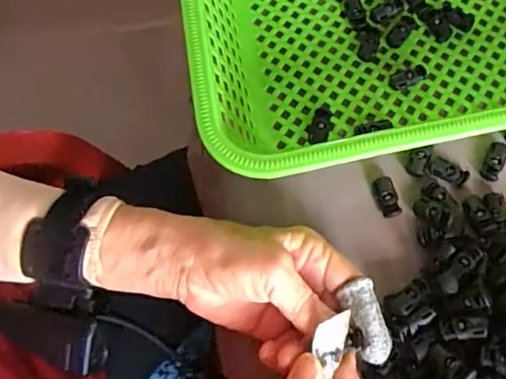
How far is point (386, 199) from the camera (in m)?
0.348
